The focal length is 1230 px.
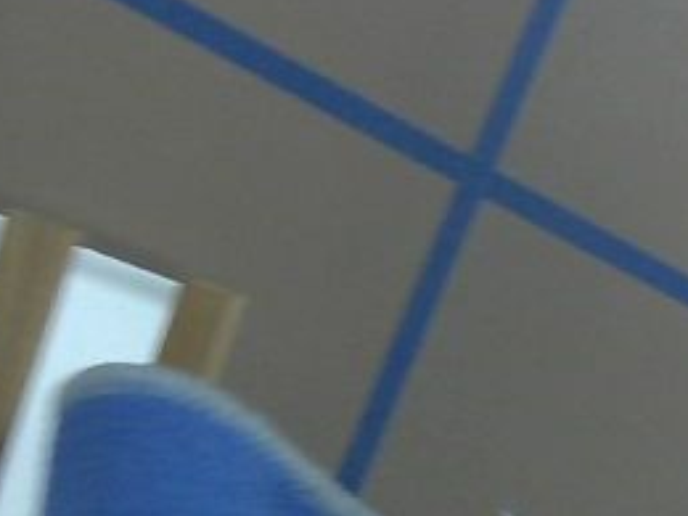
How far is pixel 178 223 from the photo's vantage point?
37.7cm

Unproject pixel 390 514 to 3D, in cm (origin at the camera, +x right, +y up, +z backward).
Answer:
(1.5, -8.6, -40.5)

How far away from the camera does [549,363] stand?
42.4 centimetres

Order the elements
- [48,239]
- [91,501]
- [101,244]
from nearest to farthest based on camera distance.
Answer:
[91,501], [48,239], [101,244]

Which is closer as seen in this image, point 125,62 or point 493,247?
point 125,62

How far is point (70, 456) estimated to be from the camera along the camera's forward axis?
19.6 centimetres

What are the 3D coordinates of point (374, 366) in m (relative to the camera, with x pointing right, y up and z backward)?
(0.010, -0.036, -0.402)

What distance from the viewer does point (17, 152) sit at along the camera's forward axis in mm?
360

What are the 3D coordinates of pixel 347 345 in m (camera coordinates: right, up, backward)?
(0.001, -0.028, -0.398)

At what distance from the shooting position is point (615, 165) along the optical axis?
43.0cm

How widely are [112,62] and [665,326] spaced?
213 mm

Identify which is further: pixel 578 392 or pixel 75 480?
pixel 578 392

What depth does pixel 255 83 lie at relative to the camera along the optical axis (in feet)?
1.261

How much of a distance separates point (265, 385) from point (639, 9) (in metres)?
0.182

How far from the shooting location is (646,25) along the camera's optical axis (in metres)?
0.432

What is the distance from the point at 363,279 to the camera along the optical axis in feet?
1.309

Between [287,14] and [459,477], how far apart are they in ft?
0.532

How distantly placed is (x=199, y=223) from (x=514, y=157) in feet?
0.362

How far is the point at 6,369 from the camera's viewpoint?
0.751 ft

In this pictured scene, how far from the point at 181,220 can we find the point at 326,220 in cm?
4.7

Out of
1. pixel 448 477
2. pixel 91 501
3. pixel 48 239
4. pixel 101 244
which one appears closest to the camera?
pixel 91 501

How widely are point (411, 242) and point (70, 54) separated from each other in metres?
0.122

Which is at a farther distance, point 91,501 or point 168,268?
point 168,268
